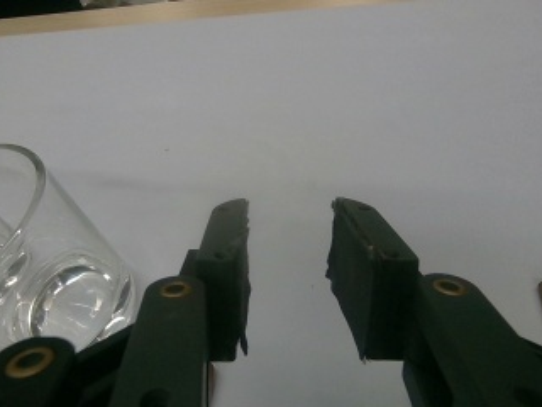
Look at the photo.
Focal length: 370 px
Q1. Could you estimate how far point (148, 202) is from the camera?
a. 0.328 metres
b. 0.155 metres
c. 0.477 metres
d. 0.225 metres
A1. d.

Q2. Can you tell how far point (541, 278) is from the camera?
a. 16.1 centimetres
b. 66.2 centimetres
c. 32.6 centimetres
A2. a.

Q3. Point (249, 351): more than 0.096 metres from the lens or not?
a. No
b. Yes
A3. b.

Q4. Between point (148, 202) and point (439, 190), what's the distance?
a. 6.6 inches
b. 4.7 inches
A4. a.

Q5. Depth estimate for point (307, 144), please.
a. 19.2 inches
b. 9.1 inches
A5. b.

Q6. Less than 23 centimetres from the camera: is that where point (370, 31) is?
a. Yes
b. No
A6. b.

